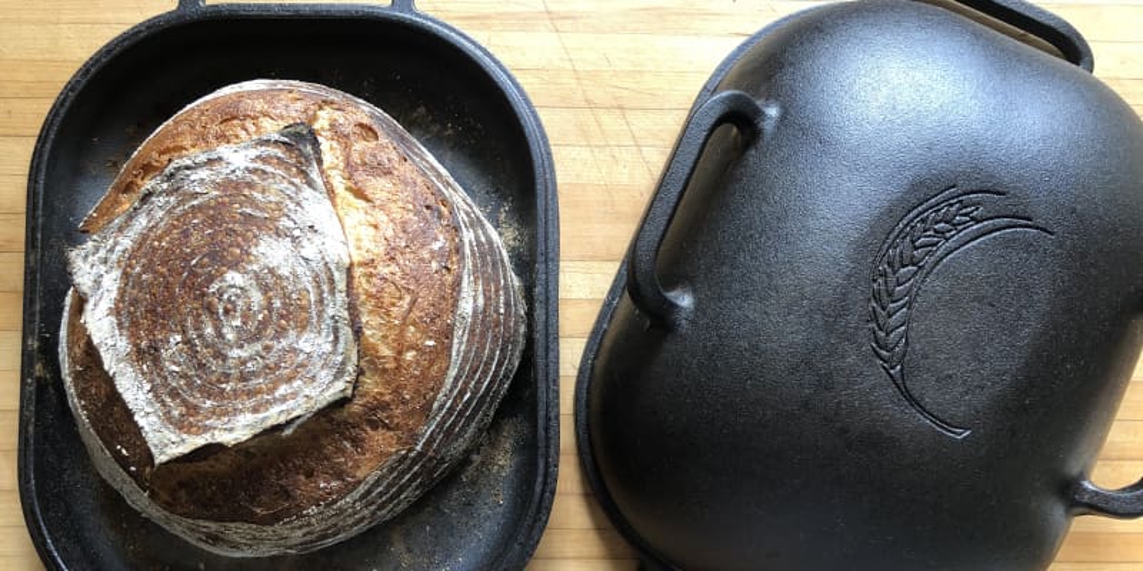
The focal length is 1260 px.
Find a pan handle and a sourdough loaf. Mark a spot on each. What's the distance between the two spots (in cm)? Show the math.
Pan handle: at (670, 199), depth ≈ 58.0 cm
Sourdough loaf: at (283, 321), depth ≈ 59.0 cm
Offset in the image plane ≈ 18.9 cm
Depth offset = 59.0 - 58.0 = 1.0 cm
Distance = √(offset in the image plane² + depth offset²) = √(18.9² + 1.0²) = 18.9 cm
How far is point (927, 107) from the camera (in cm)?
59.2
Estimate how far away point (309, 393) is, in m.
0.581
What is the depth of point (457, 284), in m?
0.628
